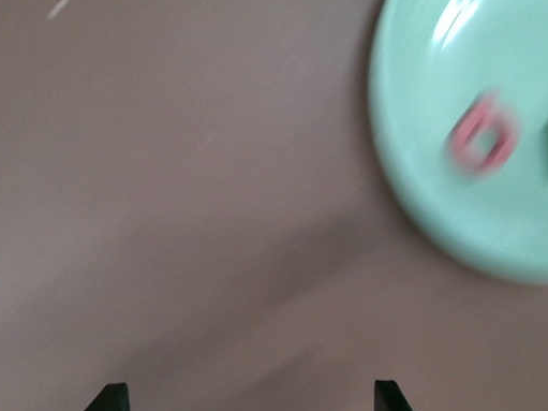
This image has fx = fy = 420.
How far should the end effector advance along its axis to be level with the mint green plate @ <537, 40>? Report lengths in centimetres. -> 6.7 cm
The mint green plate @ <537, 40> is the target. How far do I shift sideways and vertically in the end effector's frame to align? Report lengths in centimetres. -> right by 14.6 cm and up by 15.6 cm
